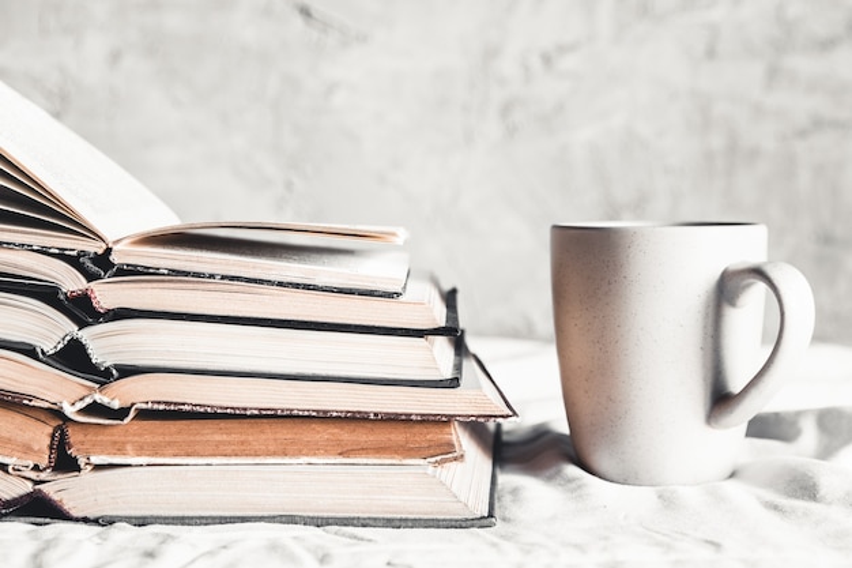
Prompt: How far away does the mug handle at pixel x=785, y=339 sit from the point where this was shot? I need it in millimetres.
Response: 566

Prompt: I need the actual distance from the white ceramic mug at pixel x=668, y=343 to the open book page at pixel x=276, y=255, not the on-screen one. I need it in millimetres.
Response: 169

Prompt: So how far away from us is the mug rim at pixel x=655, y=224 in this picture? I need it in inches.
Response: 24.8

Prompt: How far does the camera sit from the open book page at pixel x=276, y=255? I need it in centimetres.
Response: 58.7

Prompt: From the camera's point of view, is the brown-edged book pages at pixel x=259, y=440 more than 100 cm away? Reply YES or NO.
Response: NO

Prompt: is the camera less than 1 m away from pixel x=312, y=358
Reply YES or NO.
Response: YES

